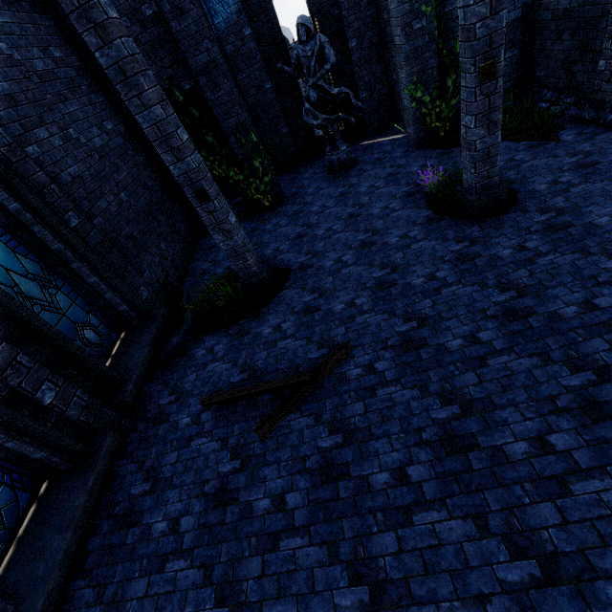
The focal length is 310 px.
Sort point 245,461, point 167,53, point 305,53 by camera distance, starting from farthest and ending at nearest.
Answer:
point 305,53 → point 167,53 → point 245,461

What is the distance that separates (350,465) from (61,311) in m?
5.53

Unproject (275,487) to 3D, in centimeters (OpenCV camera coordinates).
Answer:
(-38, 230, 388)

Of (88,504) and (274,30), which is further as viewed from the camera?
(274,30)

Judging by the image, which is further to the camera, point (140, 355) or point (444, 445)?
point (140, 355)

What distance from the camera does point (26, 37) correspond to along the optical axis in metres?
6.22

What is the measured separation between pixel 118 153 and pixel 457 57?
371 inches

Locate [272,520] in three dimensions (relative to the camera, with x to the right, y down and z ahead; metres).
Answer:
(-0.40, 2.54, 3.63)

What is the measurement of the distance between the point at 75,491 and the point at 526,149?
35.8 feet

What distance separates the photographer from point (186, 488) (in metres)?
4.31

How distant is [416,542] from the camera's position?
3020mm

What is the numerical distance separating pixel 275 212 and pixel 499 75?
6669 millimetres

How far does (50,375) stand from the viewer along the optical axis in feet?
14.7

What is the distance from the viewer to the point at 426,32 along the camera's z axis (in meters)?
7.72

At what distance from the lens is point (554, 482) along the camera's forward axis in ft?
9.72

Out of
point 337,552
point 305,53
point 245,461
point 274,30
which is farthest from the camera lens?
point 274,30

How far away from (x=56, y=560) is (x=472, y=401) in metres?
5.31

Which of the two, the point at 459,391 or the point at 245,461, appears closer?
the point at 459,391

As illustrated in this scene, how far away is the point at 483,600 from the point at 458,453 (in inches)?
47.0

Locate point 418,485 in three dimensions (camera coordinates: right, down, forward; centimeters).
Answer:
(123, 196, 335)

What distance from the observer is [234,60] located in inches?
398

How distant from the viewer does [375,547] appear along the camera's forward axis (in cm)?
311

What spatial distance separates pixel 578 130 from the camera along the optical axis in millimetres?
7039
